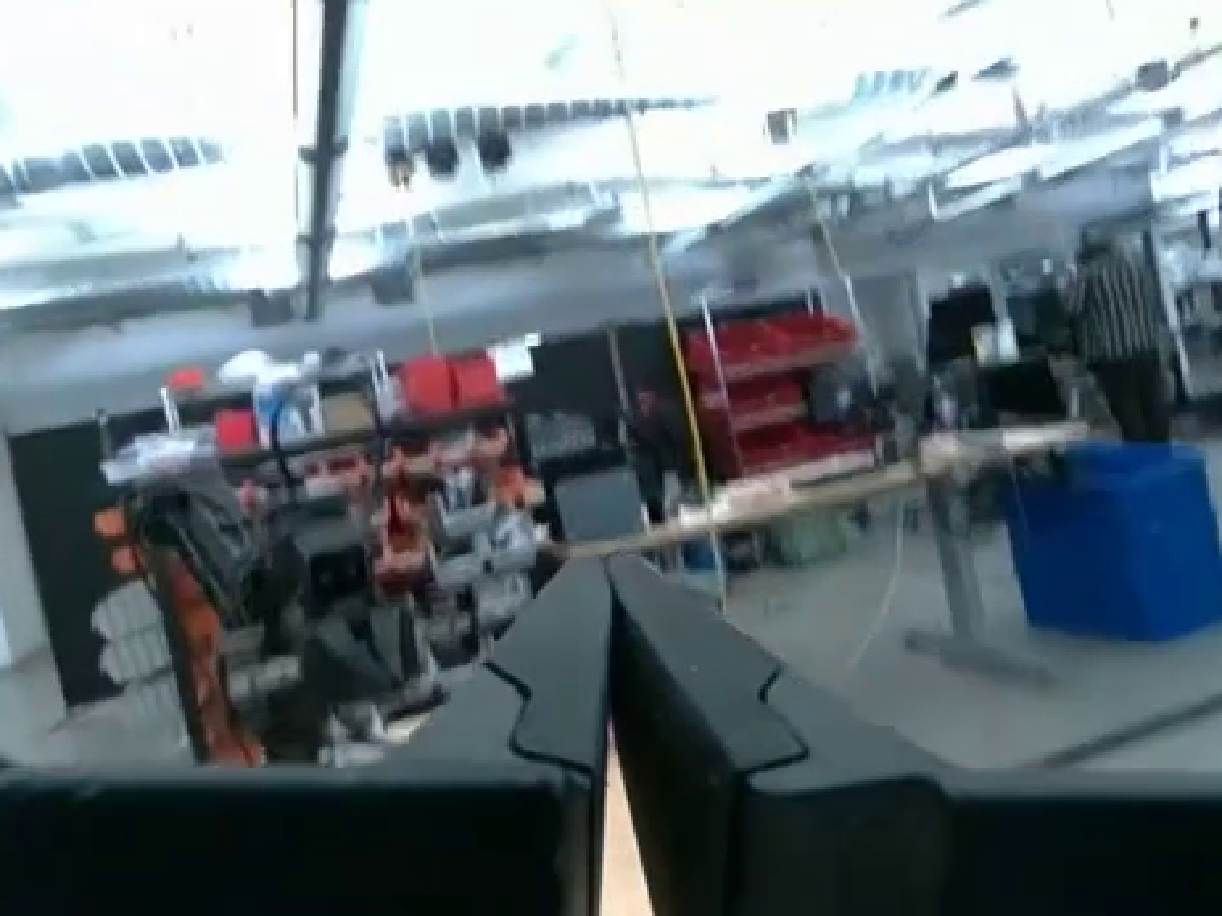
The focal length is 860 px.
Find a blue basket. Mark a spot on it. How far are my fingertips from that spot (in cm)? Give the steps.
Where the fingertips would meet: pixel (600, 591), depth ≈ 10.9 cm
Blue basket: pixel (1123, 563), depth ≈ 280.6 cm
Forward = object depth − fingertip depth = 280.6 − 10.9 = 269.7 cm
Right of the fingertips ≈ 200.0 cm
Down from the fingertips ≈ 37.0 cm
Straight-line distance = √(forward² + right² + down²) = √(269.7² + 200.0² + 37.0²) = 337.8 cm
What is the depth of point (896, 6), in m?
4.075
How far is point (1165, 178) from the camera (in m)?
4.910
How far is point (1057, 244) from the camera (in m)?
4.932
